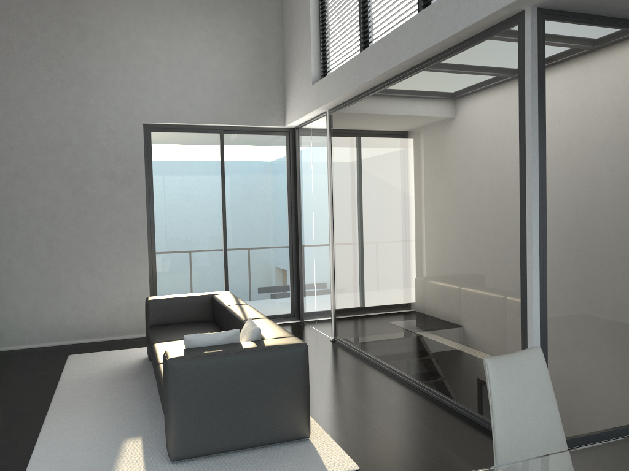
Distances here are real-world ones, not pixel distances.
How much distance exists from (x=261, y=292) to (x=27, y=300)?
9.41 ft

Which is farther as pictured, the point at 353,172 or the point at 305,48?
the point at 305,48

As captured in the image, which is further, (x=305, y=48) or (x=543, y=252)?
(x=305, y=48)

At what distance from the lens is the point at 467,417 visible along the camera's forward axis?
397cm

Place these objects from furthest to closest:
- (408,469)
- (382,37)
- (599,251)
1. (382,37)
2. (599,251)
3. (408,469)

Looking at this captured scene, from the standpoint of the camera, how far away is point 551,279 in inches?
131

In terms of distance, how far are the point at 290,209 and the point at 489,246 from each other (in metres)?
4.28

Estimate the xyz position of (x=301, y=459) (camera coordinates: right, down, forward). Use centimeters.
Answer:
(-8, 137, 334)

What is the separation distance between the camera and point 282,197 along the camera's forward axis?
24.9 feet

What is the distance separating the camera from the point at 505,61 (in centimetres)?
343

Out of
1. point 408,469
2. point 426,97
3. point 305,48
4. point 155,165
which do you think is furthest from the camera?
point 155,165

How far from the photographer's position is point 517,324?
11.2 ft

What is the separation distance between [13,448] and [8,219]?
3.53m

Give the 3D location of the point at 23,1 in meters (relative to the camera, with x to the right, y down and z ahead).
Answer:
(-3.38, -2.72, 6.32)

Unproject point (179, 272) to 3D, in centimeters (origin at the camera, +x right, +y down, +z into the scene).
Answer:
(-176, 49, 712)

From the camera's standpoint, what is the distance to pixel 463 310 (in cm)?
396

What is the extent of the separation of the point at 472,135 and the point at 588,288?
1254mm

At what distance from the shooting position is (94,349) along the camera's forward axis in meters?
6.28

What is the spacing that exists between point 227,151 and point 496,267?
461 centimetres

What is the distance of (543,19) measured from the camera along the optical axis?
324 centimetres

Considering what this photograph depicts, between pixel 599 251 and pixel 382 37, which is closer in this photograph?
pixel 599 251

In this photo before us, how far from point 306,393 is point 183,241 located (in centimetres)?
403

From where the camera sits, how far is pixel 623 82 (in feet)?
11.4
